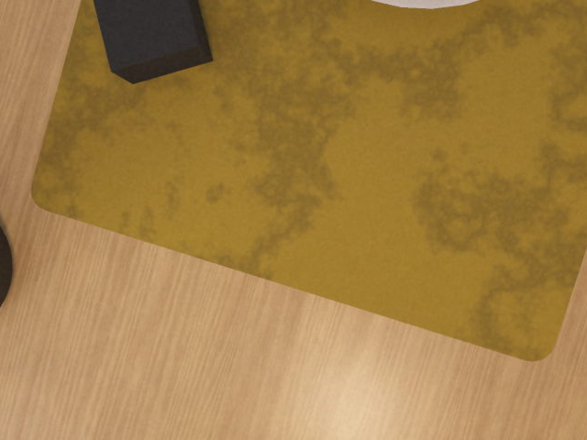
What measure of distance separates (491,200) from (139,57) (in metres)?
0.284

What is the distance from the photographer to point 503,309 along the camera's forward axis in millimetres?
430

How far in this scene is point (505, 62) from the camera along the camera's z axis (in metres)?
0.426

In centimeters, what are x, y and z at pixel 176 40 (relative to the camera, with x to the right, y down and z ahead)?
(-8.5, -13.0, 40.3)

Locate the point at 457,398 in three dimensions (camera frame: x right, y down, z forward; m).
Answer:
(0.127, 0.139, 0.436)

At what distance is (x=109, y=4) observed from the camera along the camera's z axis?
0.407 m

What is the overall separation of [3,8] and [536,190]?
0.455 m

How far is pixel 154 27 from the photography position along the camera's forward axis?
405 mm

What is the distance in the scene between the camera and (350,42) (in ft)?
1.431

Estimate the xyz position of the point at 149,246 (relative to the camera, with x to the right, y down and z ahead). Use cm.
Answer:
(-11.8, 2.1, 45.6)

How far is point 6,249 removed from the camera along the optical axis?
0.457m

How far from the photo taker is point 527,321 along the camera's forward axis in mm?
429

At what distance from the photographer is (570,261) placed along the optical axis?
1.395 feet

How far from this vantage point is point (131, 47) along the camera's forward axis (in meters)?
0.406
